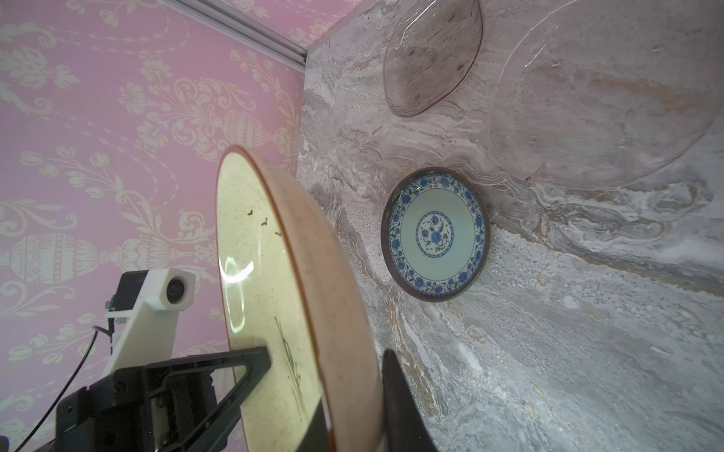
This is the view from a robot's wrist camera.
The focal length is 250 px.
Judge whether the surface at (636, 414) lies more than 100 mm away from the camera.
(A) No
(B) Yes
B

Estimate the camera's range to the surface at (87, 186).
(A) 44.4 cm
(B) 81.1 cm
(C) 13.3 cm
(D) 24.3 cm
A

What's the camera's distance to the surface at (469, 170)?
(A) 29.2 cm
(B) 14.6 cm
A

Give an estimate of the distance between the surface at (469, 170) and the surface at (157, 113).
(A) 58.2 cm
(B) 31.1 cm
A

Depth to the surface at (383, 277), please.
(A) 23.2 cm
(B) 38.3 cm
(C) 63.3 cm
B

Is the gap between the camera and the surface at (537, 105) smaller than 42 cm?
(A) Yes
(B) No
A

